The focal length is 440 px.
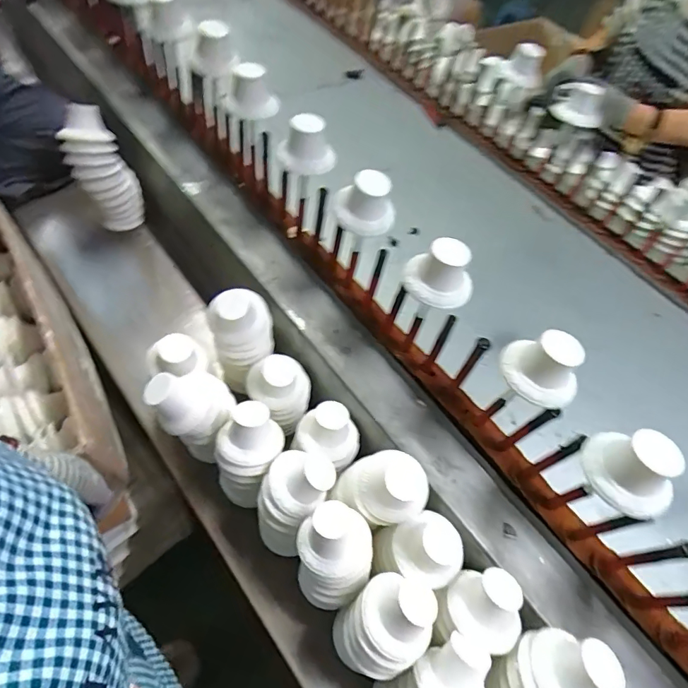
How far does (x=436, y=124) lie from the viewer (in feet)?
3.927

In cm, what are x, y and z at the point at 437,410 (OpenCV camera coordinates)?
(15.1, 10.8, 71.7)

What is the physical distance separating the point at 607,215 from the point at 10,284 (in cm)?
130.5

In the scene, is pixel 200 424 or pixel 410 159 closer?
pixel 200 424

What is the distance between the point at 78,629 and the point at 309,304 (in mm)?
617

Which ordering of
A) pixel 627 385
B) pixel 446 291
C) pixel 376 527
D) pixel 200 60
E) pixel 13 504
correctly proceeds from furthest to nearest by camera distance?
pixel 627 385 → pixel 200 60 → pixel 376 527 → pixel 446 291 → pixel 13 504

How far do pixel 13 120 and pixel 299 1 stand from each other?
911mm

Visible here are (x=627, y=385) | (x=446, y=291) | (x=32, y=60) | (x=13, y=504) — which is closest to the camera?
(x=13, y=504)

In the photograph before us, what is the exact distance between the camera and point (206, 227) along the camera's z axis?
871 millimetres

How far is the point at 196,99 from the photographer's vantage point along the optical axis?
3.107 feet

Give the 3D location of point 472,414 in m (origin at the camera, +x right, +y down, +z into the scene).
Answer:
(0.204, 0.111, 0.702)

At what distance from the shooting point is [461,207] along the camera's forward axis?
1262 millimetres

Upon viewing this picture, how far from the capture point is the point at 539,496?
2.110 feet

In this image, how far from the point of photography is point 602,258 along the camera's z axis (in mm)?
991

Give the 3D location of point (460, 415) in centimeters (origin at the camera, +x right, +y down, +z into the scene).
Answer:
(18.6, 11.4, 70.6)

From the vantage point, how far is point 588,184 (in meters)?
1.090

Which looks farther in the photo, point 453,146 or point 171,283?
point 453,146

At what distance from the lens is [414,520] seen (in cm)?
61.1

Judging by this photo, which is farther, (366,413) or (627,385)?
(627,385)

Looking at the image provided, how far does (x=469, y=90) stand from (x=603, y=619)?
131.4cm

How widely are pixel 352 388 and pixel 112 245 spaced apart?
0.687m

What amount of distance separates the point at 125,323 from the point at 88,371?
17.6 centimetres

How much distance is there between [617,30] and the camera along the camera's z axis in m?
1.096
